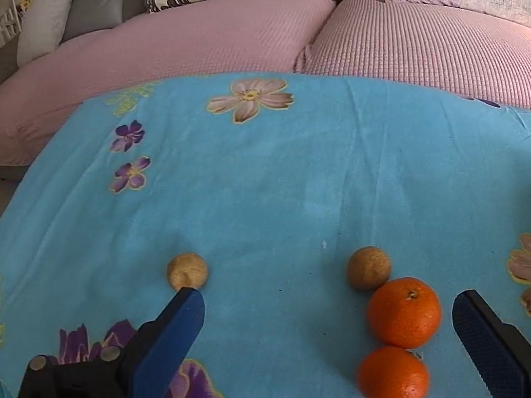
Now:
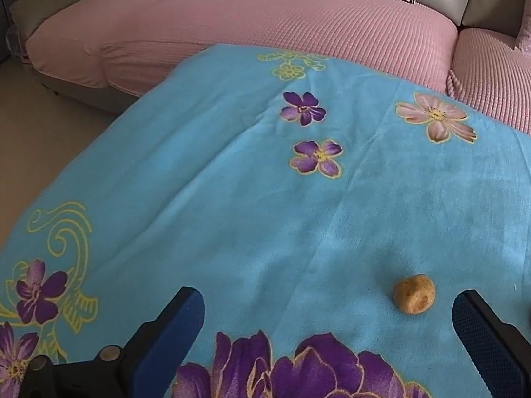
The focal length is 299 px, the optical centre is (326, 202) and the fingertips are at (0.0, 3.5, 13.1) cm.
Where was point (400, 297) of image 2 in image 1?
[167, 278]
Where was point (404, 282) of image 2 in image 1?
[169, 264]
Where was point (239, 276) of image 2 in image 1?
[72, 286]
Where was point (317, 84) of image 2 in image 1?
[143, 110]
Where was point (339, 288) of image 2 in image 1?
[134, 280]
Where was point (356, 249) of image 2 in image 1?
[150, 244]
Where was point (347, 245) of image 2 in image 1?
[144, 243]
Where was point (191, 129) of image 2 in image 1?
[53, 184]
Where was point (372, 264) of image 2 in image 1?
[159, 254]
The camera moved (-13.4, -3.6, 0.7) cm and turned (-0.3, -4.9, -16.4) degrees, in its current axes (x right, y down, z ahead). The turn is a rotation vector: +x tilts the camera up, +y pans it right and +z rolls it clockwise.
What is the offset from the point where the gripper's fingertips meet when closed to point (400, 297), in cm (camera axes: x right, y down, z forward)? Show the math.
Match in image 1: (167, 278)
Lens distortion: too large to triangulate
Depth by eye ≈ 16.3 cm
Right of the camera ≈ 4.3 cm
Down from the camera ≈ 5.5 cm
From the fingertips = (right, down, depth) − fingertips = (4.3, 5.5, 16.3) − (0.0, 3.5, 13.1) = (4.3, 2.0, 3.2) cm
If I closed now, would that point be between the fingertips? no
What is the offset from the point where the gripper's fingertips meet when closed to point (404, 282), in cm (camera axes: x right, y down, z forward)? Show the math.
Match in image 1: (169, 264)
Lens distortion: too large to triangulate
Depth by eye ≈ 16.4 cm
Right of the camera ≈ 4.5 cm
Down from the camera ≈ 4.7 cm
From the fingertips = (right, down, depth) − fingertips = (4.5, 4.7, 16.4) − (0.0, 3.5, 13.1) = (4.5, 1.2, 3.3) cm
If I closed now, would that point be between the fingertips? no
